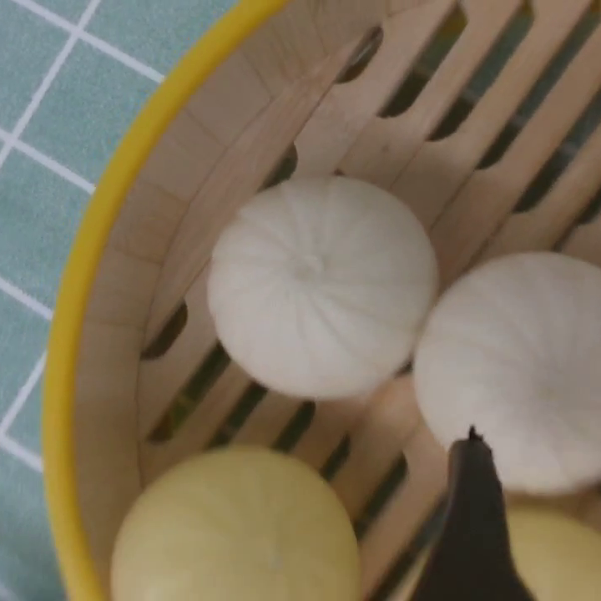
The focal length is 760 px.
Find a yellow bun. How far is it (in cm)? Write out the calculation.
Position in the image: (238, 532)
Edges: (123, 524), (351, 524)
Span in pixels = 351 - 123 = 228 px
Real span ≈ 4.9 cm
Distance from the camera = focal length × real span / span in pixels = 760 × 4.9 / 228 = 16.3 cm
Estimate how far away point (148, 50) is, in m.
0.234
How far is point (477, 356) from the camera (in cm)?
15.1
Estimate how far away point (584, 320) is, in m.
0.150
